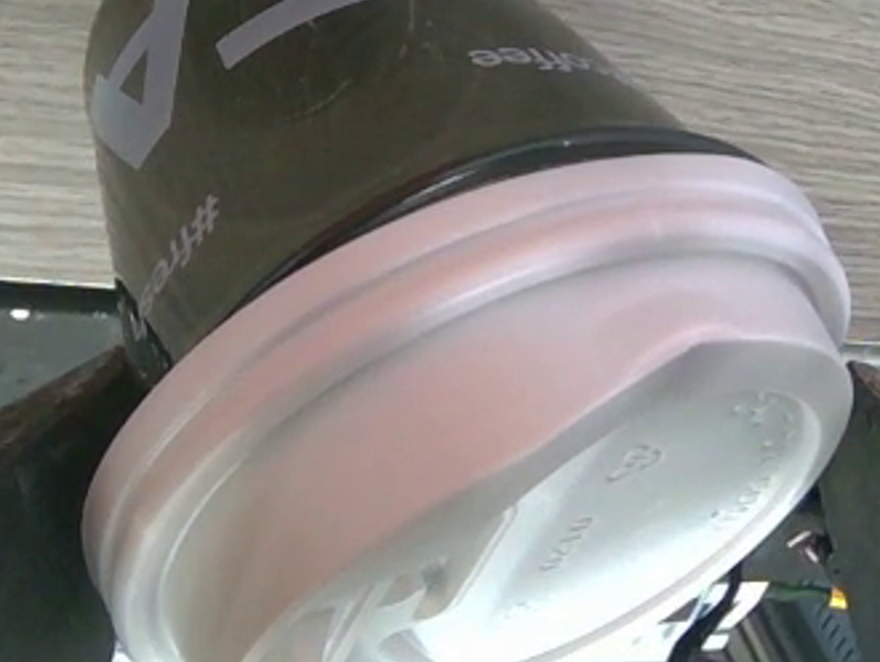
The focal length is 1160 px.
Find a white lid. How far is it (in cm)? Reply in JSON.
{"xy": [486, 436], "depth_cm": 9.4}
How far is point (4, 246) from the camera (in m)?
0.215
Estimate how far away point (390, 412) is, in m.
0.095
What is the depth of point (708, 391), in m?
0.106
